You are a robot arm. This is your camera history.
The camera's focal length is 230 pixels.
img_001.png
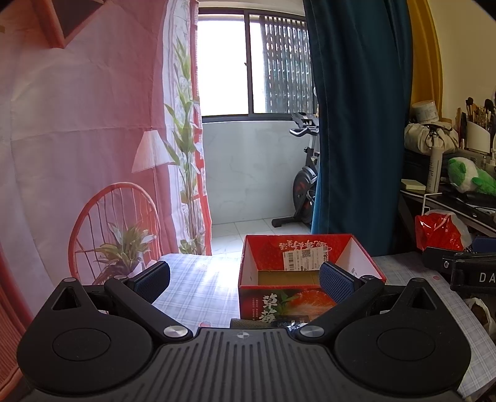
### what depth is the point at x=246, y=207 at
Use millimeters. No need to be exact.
Depth: 2363 millimeters.

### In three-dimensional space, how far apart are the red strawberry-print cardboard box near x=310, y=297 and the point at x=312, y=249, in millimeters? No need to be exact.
About 226 millimeters apart.

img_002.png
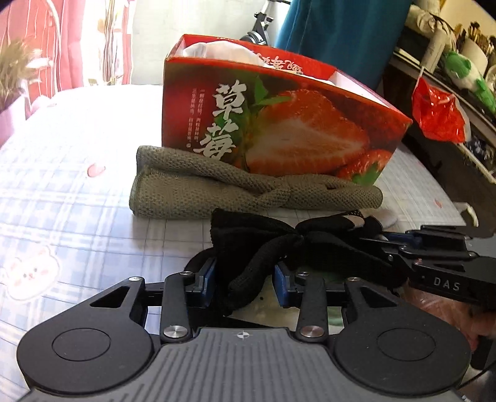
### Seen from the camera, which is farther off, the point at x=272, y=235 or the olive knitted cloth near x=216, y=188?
That's the olive knitted cloth near x=216, y=188.

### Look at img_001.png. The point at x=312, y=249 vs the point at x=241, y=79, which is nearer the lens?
The point at x=312, y=249, I think.

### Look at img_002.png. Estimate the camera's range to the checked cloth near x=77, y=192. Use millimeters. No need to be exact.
About 202 millimeters from the camera.

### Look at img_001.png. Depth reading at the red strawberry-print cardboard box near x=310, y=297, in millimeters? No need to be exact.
Maybe 414 millimeters.

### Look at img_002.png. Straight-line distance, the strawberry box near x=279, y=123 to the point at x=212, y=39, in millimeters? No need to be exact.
My estimate is 237 millimeters.

